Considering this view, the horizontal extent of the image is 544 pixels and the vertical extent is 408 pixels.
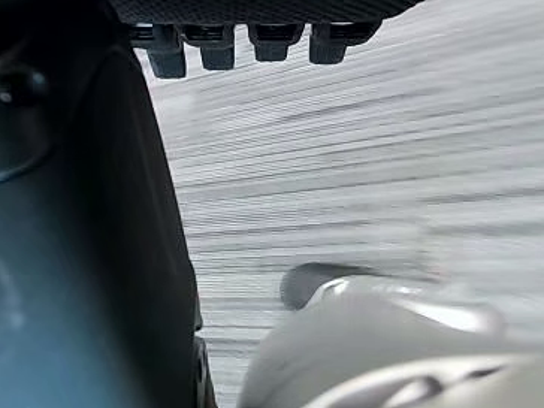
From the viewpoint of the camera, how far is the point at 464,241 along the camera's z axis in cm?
53.1

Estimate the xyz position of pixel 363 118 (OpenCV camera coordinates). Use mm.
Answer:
(119, -113, 586)

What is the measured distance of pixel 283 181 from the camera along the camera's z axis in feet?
2.040

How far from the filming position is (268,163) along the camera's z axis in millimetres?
633

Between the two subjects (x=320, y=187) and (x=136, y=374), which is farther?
(x=320, y=187)

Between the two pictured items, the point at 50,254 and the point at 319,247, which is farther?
the point at 319,247

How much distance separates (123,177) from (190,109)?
2.201 ft

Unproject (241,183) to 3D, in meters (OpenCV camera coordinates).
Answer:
(-0.045, -0.032, 0.647)

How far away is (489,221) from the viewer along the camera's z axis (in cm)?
52.2

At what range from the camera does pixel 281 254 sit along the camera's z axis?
612mm

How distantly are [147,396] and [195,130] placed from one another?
2.134 feet

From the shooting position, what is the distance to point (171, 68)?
138mm

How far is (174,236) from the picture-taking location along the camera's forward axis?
68mm

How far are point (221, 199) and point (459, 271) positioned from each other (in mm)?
324

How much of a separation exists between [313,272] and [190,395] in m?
0.524

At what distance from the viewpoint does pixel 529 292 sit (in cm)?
50.3

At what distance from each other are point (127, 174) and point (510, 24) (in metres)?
0.601

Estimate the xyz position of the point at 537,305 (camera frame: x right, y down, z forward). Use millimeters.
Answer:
(280, 106, 500)

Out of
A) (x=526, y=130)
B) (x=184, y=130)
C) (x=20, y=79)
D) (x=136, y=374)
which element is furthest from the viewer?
(x=184, y=130)

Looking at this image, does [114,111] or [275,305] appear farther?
[275,305]

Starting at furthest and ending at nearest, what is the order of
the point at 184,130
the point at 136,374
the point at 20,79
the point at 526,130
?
the point at 184,130, the point at 526,130, the point at 136,374, the point at 20,79

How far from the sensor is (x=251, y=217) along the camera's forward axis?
0.634 m

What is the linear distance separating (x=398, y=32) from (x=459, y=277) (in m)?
0.315
